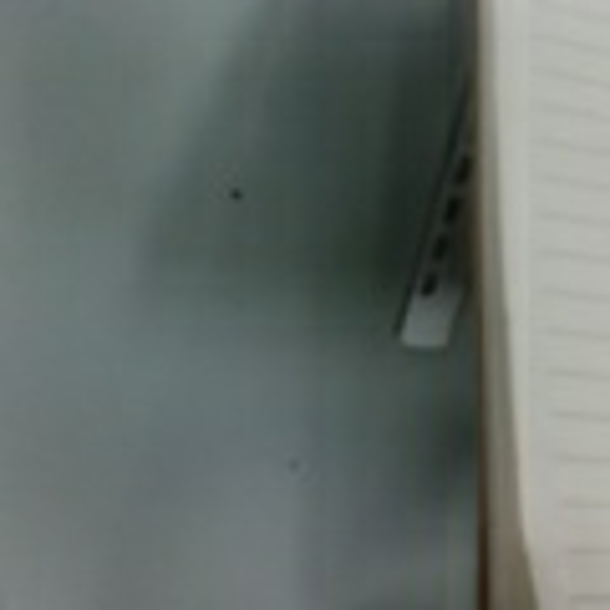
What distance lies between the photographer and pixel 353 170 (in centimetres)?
28.2

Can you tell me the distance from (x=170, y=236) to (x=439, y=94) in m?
0.110

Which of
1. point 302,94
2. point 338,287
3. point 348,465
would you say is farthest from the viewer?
point 348,465

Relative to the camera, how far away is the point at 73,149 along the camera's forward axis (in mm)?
262

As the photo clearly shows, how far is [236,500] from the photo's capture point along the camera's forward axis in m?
0.337

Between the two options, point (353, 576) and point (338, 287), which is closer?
point (338, 287)

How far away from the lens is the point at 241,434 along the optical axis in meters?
0.324

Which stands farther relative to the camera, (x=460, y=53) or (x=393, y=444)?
(x=393, y=444)

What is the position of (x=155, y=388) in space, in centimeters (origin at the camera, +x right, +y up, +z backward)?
(-7.0, -2.4, -30.7)

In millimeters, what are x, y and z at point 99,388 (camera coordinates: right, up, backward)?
(-90, -23, -303)

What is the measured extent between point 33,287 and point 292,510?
14.7 cm

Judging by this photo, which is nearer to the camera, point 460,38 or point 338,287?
point 460,38

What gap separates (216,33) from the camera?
0.253m

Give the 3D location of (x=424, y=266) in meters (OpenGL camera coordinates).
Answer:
(0.037, 0.024, -0.297)

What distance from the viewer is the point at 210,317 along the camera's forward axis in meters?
0.298

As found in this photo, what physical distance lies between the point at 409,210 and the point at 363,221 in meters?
0.018

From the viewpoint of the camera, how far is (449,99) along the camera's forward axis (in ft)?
0.908

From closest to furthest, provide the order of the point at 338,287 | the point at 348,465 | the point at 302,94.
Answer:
the point at 302,94 → the point at 338,287 → the point at 348,465

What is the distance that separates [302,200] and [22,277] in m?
0.104

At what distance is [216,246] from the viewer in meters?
0.286

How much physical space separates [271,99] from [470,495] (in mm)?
205

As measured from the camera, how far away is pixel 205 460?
1.068 ft

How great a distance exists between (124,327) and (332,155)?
102 mm
